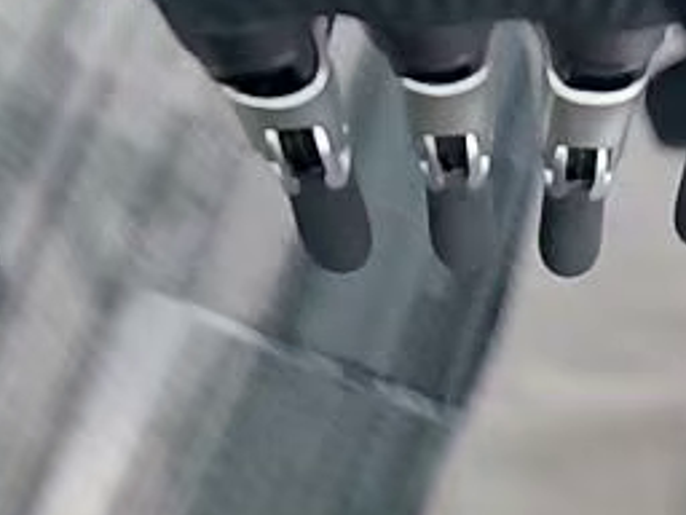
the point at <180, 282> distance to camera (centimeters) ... 54.0
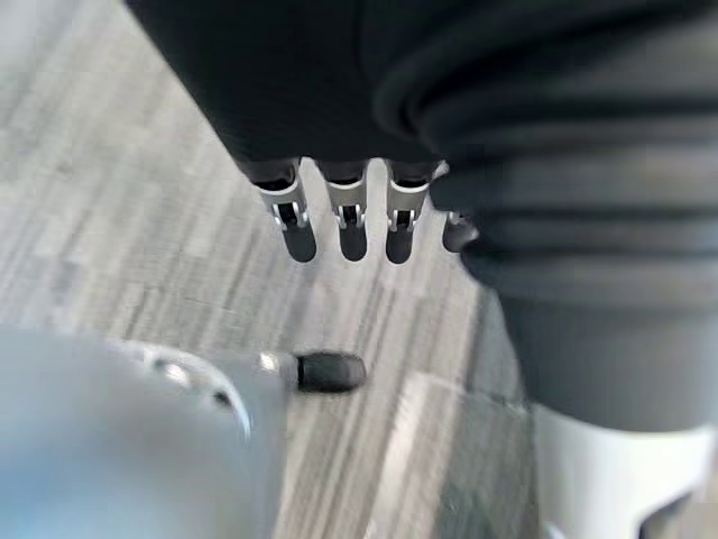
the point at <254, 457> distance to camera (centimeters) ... 18.4
